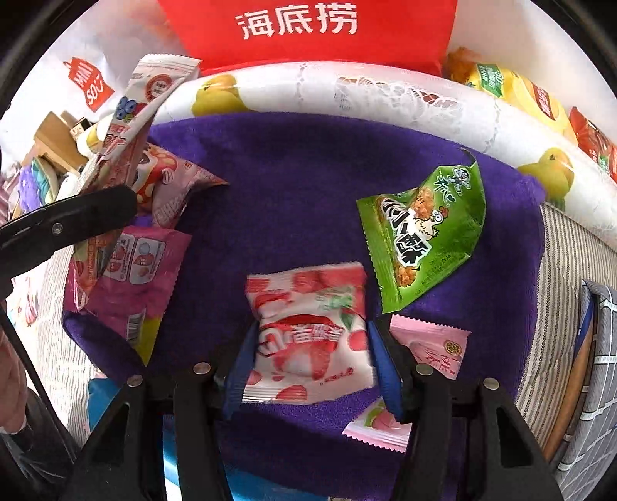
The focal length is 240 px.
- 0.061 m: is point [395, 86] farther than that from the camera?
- Yep.
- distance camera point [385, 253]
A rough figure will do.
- The distance from the camera to point [385, 253] comes out to 0.12 m.
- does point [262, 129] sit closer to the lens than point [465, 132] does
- Nope.
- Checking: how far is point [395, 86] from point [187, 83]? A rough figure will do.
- The distance from point [395, 86] to point [187, 83] is 0.16 m.
